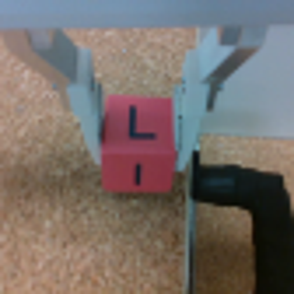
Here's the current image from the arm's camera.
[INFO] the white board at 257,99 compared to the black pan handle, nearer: the black pan handle
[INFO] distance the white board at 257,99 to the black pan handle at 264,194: 19.6 cm
